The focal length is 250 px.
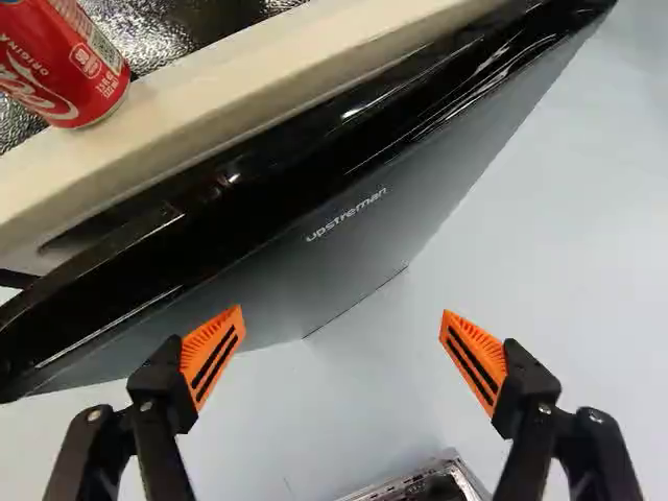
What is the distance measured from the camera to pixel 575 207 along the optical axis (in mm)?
936

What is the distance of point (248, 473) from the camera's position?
77.1 centimetres

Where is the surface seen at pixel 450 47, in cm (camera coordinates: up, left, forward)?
(14.0, -6.9, 16.1)

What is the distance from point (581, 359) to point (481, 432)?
1.349 feet

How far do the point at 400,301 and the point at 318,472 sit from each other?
592 millimetres

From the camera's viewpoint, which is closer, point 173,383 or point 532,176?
point 173,383

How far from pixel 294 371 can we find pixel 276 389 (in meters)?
0.085

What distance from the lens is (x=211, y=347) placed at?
0.454ft

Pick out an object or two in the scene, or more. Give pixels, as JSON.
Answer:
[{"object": "red drink can", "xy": [66, 62]}]

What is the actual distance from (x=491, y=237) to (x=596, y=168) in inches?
21.23

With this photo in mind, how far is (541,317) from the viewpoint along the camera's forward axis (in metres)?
0.843

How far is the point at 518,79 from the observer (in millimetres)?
177

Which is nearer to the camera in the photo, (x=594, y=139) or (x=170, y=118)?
(x=170, y=118)

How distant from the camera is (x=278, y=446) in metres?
0.787

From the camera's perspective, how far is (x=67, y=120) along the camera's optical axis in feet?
0.428

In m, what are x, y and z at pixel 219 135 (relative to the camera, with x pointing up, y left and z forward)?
(0.076, 0.075, 0.149)

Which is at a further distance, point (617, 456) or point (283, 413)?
point (283, 413)

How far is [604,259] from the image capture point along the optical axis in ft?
2.885
